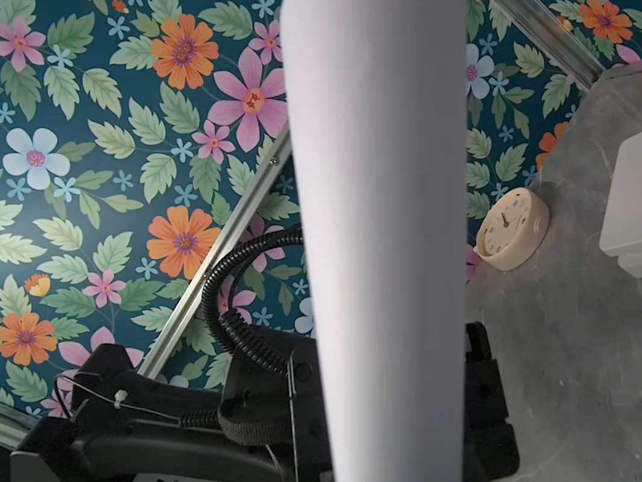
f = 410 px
Find out if the spot at (x=618, y=104) is farther than 24 centimetres from the camera
Return a boolean.
True
Need depth of the spot at (x=274, y=473) from the camera.
29.2 centimetres
What is the distance between the camera and the spot at (x=187, y=195)?
72.2 centimetres
Tell me the distance from the viewpoint to the spot at (x=151, y=343).
78.0 centimetres
distance the spot at (x=187, y=195) and the spot at (x=248, y=282)
17.3 centimetres
Compute the depth of the spot at (x=118, y=143) in camera coordinates.
70.3 centimetres
